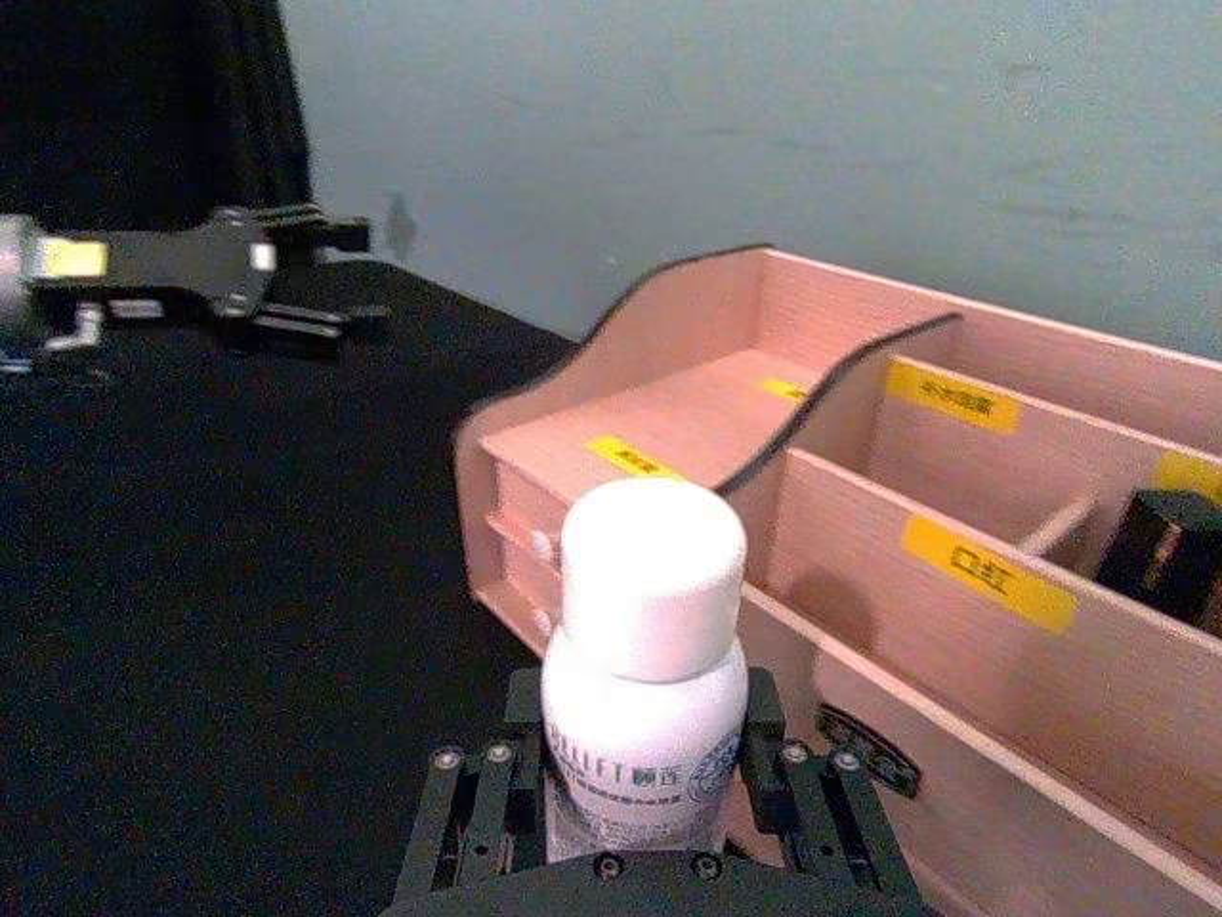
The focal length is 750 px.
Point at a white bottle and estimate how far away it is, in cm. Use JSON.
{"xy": [642, 663], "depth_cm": 12.9}
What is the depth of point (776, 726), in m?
0.14
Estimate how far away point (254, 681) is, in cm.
30.0
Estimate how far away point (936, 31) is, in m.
0.36
